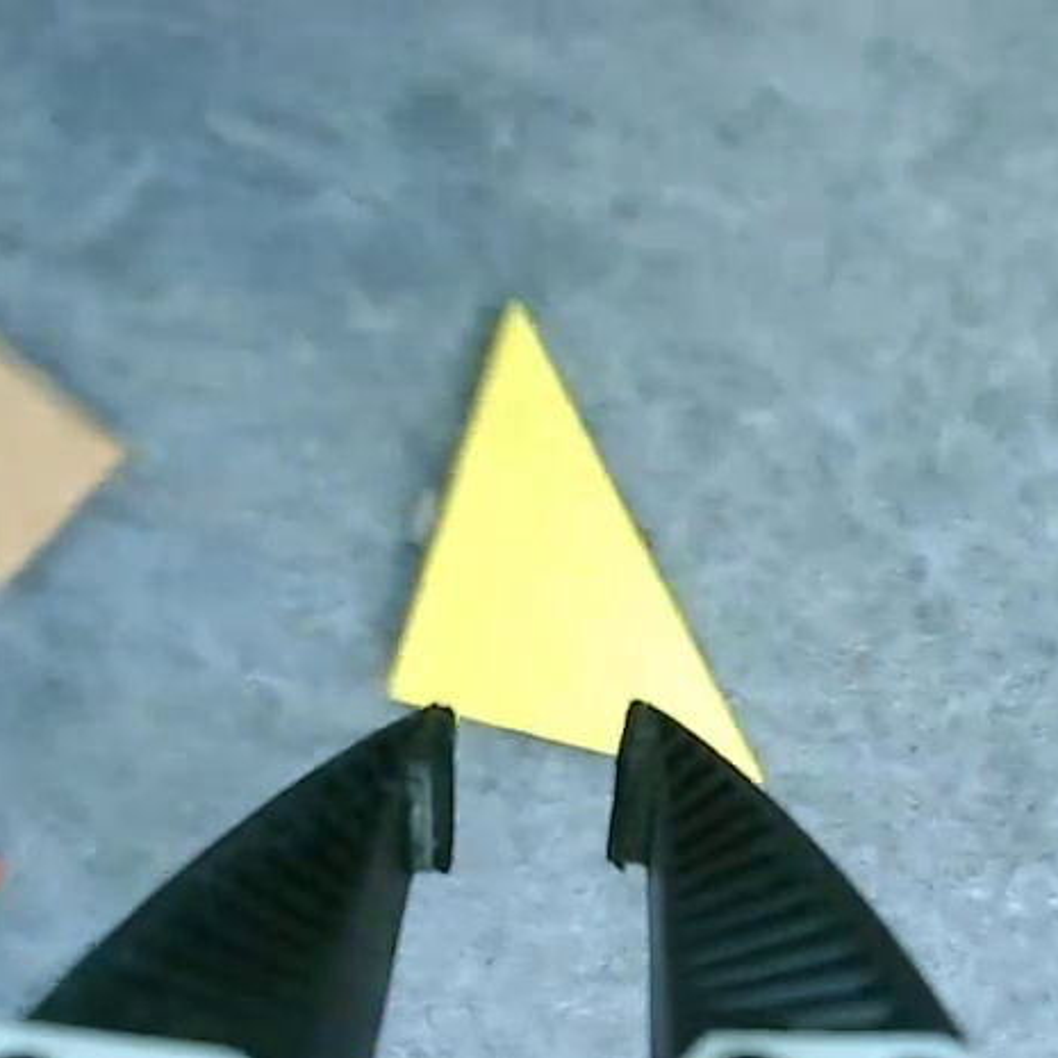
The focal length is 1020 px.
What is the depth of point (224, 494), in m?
0.173
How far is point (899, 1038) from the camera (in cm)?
7.6
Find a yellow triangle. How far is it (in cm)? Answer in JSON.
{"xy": [542, 569], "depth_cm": 16.7}
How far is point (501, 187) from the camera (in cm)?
15.2
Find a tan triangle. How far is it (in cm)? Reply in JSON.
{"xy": [7, 444], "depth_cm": 16.1}
